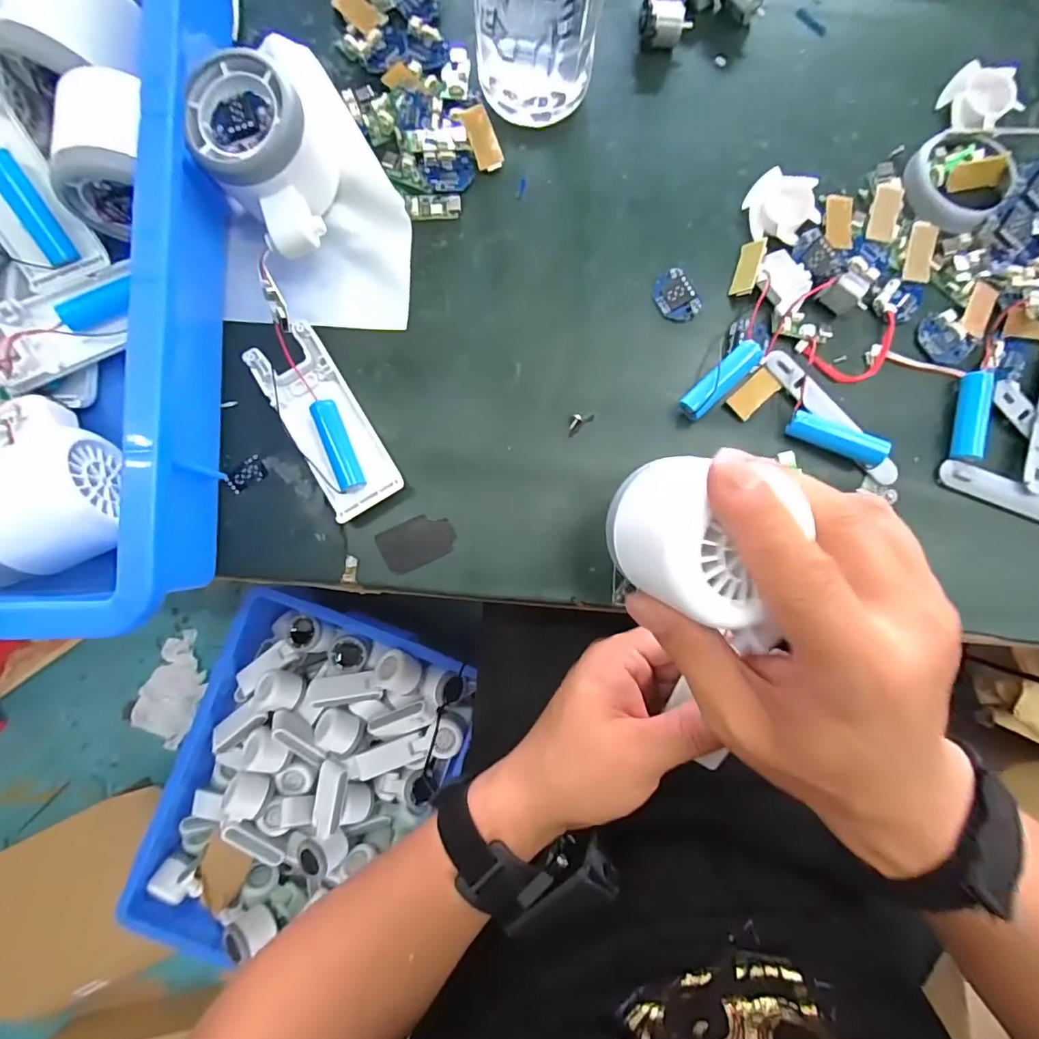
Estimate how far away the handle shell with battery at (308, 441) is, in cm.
27.5
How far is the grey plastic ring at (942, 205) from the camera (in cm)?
29.2
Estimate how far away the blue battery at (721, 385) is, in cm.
28.0
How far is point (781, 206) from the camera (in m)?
0.286
